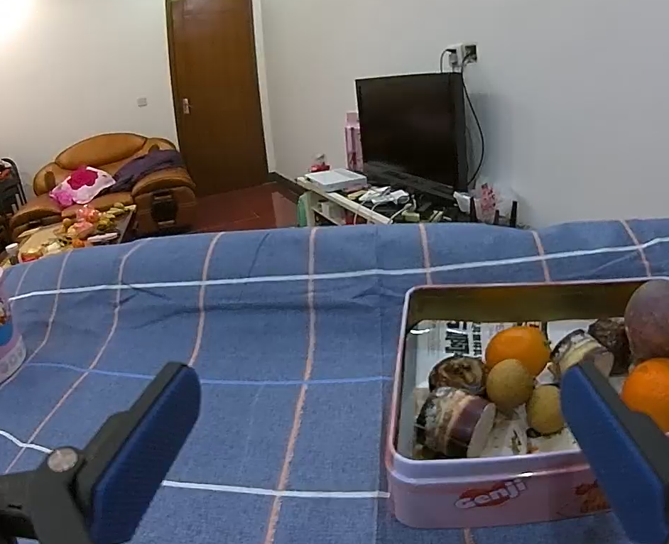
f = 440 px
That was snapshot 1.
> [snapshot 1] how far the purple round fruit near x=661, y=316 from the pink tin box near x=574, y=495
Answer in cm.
Approximately 11.3 cm
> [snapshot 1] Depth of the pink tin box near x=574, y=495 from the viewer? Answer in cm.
Approximately 14.9 cm
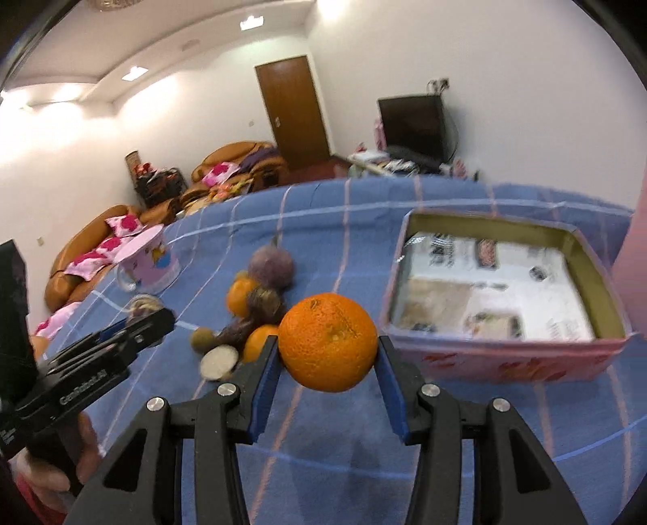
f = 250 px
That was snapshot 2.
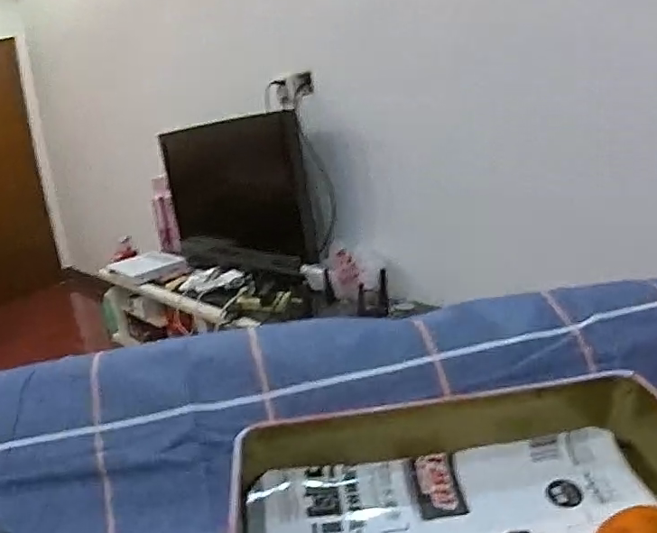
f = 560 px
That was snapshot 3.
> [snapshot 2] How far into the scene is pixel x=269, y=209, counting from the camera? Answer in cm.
Approximately 33.6 cm
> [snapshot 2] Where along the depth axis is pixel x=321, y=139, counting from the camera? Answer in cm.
Approximately 392.8 cm
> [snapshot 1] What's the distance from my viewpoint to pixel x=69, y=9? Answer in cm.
Approximately 307.2 cm
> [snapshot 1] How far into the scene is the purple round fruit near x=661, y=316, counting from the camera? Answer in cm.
Approximately 18.9 cm
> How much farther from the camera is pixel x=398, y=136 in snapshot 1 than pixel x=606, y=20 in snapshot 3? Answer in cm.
90.0 cm
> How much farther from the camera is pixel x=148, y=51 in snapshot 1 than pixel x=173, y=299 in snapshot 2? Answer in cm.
329.5 cm
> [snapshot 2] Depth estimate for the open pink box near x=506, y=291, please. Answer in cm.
Approximately 18.8 cm
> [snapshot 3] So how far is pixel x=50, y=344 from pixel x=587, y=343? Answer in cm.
Approximately 311.4 cm
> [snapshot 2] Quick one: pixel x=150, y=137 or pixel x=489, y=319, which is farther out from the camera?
Pixel x=150, y=137
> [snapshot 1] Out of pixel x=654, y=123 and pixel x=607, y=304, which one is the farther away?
Pixel x=654, y=123
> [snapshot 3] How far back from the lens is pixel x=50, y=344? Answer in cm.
Approximately 285.6 cm
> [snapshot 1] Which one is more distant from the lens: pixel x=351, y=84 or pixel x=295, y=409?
Pixel x=351, y=84
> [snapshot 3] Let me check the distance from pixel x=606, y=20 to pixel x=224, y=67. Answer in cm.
Approximately 136.2 cm
